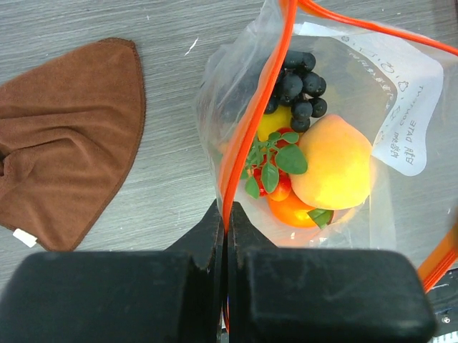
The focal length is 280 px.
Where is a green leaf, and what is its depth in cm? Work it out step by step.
Position in the image: (290, 158)
Edges: (283, 147), (297, 174)
Size in pixels = √((297 - 283)² + (174 - 147)²) = 30 px
Real size ≈ 2.5 cm
Depth = focal length × real size / size in pixels = 280 × 2.5 / 30 = 23.3 cm
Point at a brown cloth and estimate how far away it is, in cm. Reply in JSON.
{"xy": [72, 113], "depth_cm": 30.9}
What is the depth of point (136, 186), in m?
0.342
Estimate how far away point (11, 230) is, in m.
0.332
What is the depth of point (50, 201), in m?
0.331
